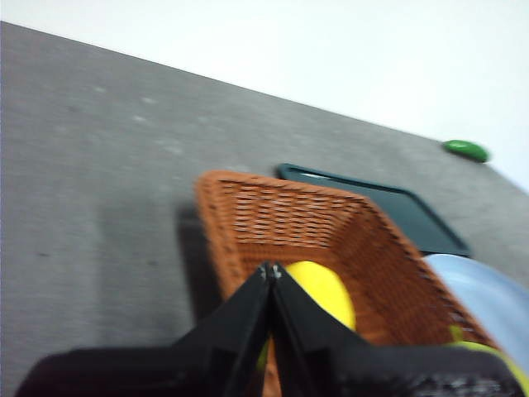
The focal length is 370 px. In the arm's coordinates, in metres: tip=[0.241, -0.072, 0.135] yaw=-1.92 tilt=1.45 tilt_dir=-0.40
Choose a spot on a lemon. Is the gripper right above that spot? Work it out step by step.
Lemon: pixel (323, 294)
Spot straight below the gripper: below the image
Gap right in the image: about 0.060 m
Gap up in the image: about 0.076 m
Image right, in the arm's axes = (cos(yaw), sin(yaw)) = (cos(-1.92), sin(-1.92)) = (-0.342, -0.940)
Image up, in the arm's axes = (-sin(yaw), cos(yaw)) = (0.940, -0.342)
Move = gap right * image right + gap up * image up = 0.060 * (-0.342, -0.940) + 0.076 * (0.940, -0.342) = (0.051, -0.082) m
New position = tip + move = (0.241, -0.072) + (0.051, -0.082) = (0.292, -0.154) m
Distance to move = sqrt(0.051^2 + (-0.082)^2) = 0.097 m
Lined up (within 0.02 m)? 0.097 >= 0.02, so no
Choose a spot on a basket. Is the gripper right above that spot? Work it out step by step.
Basket: pixel (281, 224)
Spot straight below the gripper: below the image
Gap right in the image: about 0.046 m
Gap up in the image: about 0.198 m
Image right, in the arm's axes = (cos(yaw), sin(yaw)) = (cos(-1.92), sin(-1.92)) = (-0.342, -0.940)
Image up, in the arm's axes = (-sin(yaw), cos(yaw)) = (0.940, -0.342)
Move = gap right * image right + gap up * image up = 0.046 * (-0.342, -0.940) + 0.198 * (0.940, -0.342) = (0.170, -0.111) m
New position = tip + move = (0.241, -0.072) + (0.170, -0.111) = (0.411, -0.183) m
Distance to move = sqrt(0.170^2 + (-0.111)^2) = 0.203 m
Lined up (within 0.02 m)? 0.203 >= 0.02, so no
